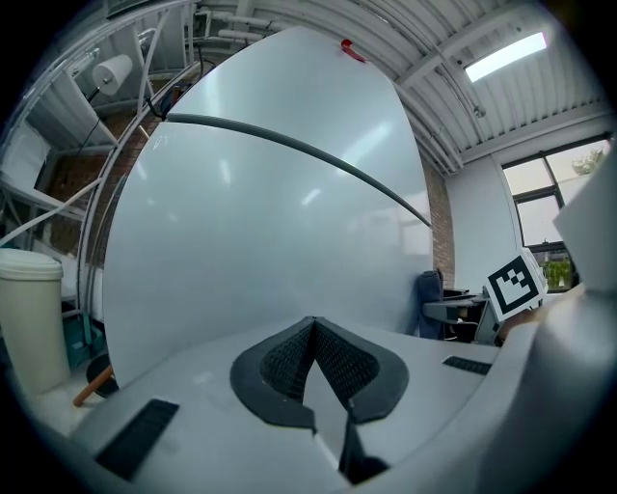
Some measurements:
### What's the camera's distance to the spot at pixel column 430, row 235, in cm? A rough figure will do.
28 centimetres

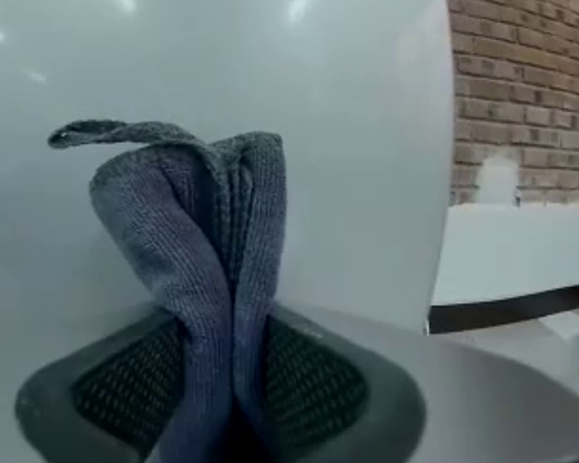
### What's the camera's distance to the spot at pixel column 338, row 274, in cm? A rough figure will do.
13 centimetres

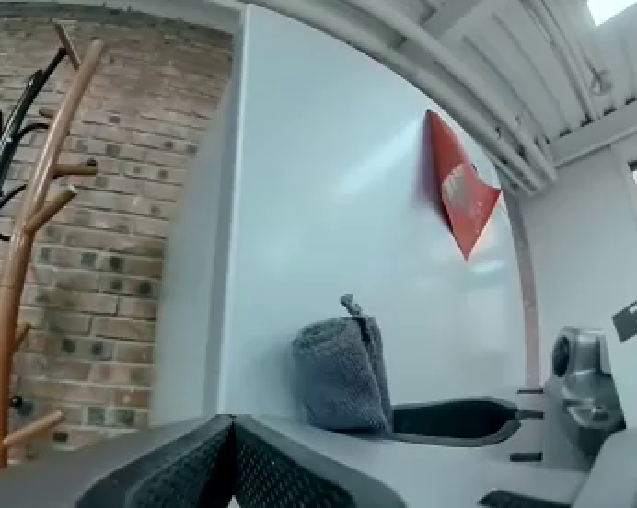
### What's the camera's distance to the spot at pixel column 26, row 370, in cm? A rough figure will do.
39 centimetres

